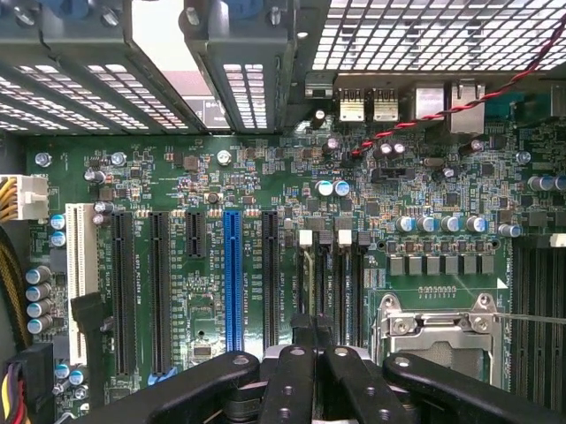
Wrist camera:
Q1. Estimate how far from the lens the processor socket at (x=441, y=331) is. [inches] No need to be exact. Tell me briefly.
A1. 8 in from the camera.

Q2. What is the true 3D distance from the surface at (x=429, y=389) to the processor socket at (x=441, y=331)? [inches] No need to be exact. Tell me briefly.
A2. About 5 in, straight-line.

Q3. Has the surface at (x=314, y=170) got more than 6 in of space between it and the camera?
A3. yes

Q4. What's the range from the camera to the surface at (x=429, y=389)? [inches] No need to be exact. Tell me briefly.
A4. 4 in.

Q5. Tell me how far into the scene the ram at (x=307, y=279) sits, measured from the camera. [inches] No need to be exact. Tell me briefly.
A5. Estimated at 8 in.

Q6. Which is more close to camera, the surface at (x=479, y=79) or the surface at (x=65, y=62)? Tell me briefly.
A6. The surface at (x=65, y=62) is the nearer one.

